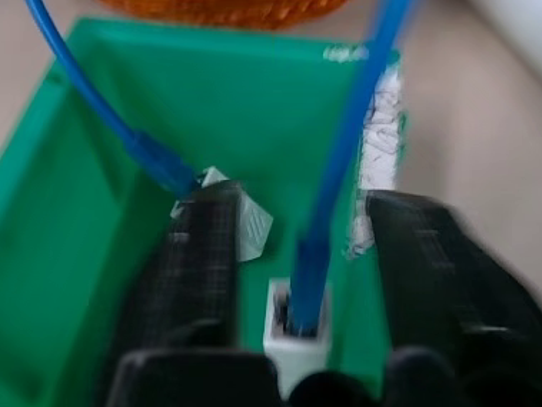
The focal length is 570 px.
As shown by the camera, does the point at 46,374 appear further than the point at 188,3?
No

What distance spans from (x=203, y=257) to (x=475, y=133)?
0.211 m

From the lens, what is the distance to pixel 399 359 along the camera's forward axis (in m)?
0.061

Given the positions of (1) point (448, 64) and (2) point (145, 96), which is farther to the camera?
(1) point (448, 64)

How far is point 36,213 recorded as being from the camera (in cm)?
17.4

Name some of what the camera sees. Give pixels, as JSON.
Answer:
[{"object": "tiny white boxy coupler", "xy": [293, 327]}, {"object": "thin bright-blue cable", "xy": [379, 63]}]

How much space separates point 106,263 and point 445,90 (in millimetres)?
175

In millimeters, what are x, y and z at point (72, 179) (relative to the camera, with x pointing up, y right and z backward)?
(8, -68, -192)

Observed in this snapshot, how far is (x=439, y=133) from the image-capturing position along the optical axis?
10.06 inches

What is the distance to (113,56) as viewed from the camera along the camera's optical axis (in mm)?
202

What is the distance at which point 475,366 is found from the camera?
69 mm

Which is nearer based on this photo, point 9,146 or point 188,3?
point 9,146

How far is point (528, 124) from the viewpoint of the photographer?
0.847 feet

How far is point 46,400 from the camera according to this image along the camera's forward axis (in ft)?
0.619

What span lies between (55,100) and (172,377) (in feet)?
0.471

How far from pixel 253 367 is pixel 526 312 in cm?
3.5

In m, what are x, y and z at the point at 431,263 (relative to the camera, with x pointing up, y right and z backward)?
(-0.008, 0.022, -0.076)

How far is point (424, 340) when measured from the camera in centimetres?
7.2
